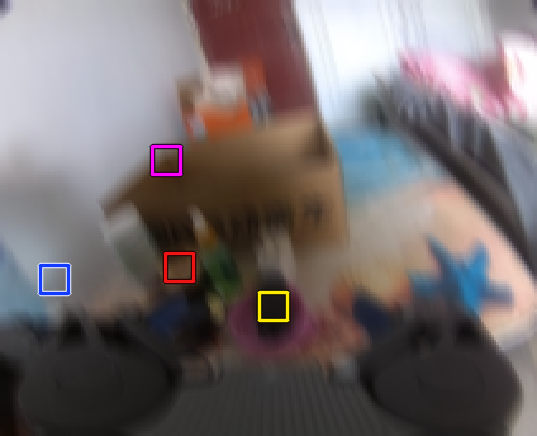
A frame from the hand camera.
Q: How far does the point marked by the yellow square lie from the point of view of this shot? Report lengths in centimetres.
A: 20.8 cm
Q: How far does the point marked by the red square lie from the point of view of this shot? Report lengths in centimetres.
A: 25.2 cm
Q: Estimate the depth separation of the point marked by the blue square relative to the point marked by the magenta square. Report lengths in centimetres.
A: 15.6 cm
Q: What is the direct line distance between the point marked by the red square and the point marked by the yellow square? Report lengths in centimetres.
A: 10.8 cm
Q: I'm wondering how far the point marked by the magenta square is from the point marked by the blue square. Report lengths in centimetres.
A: 60.8 cm
